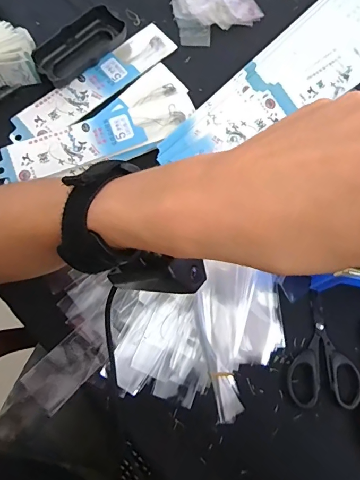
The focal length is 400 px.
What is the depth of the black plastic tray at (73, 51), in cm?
46.1
